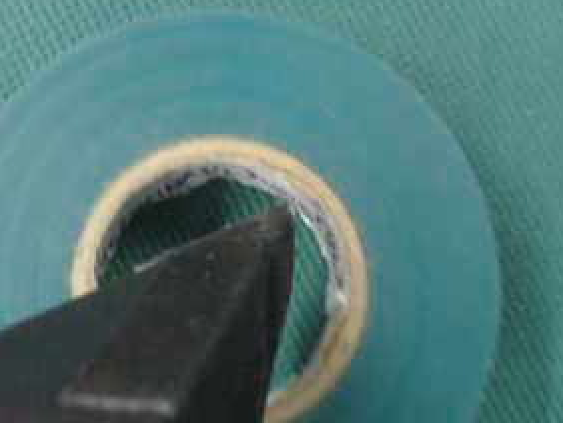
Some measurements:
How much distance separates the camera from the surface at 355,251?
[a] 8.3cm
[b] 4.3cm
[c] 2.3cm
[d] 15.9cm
d
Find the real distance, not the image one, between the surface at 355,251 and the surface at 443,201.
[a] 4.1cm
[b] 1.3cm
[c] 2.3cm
b
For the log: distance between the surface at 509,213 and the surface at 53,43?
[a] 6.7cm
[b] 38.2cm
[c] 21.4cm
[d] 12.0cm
a
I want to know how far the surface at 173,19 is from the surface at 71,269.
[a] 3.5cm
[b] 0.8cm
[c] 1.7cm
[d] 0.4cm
a
